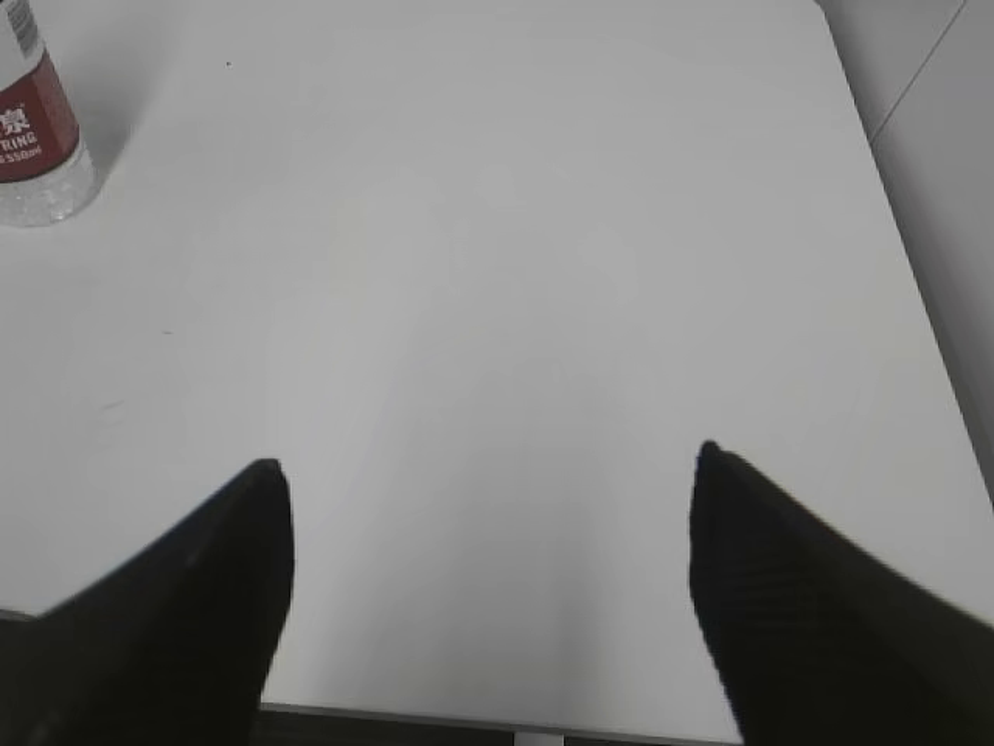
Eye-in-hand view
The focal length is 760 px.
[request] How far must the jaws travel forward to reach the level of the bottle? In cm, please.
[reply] 30.6 centimeters
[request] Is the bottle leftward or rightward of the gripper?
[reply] left
